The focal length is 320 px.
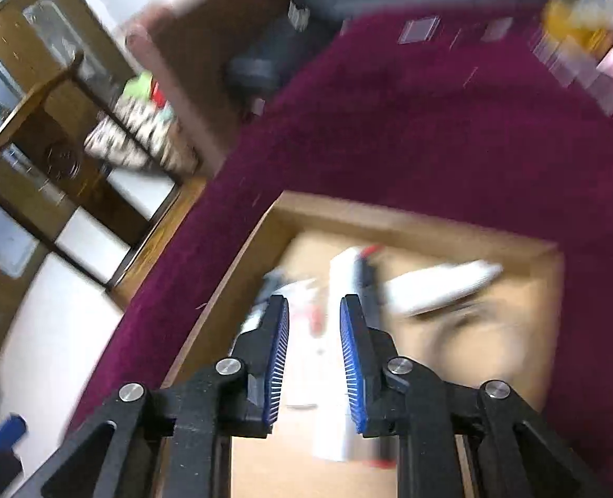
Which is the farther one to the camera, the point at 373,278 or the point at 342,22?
the point at 342,22

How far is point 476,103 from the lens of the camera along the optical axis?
275 mm

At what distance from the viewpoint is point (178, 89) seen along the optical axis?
1039 millimetres

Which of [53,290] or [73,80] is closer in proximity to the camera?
[73,80]

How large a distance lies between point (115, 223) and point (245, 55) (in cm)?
84.2

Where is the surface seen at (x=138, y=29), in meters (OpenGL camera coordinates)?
(-0.595, 0.743, -0.814)

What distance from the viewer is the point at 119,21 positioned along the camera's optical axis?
198.3cm

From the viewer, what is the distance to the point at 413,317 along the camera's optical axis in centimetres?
20.0

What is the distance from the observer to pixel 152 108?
5.183 ft

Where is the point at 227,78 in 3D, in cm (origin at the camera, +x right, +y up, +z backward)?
(-32.5, 68.2, -114.7)

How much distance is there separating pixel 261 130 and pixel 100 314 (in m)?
1.588

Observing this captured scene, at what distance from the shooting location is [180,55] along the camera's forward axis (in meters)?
0.971

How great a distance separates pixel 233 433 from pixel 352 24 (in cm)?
60.6

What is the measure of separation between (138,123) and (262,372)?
1890 millimetres

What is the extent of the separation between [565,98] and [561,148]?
85mm

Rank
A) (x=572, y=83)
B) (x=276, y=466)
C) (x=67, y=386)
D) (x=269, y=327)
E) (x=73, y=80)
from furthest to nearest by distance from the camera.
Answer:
1. (x=67, y=386)
2. (x=73, y=80)
3. (x=572, y=83)
4. (x=276, y=466)
5. (x=269, y=327)

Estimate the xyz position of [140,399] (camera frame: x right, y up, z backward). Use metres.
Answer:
(-0.041, -0.038, -0.066)

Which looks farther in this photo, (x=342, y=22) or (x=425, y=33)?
(x=342, y=22)

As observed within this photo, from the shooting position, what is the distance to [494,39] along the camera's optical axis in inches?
12.56

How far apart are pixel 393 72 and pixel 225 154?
3.631ft

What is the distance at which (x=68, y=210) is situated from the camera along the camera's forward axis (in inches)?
87.56

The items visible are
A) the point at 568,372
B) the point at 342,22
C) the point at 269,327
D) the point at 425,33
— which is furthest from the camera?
the point at 342,22

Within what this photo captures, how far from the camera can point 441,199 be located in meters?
0.240
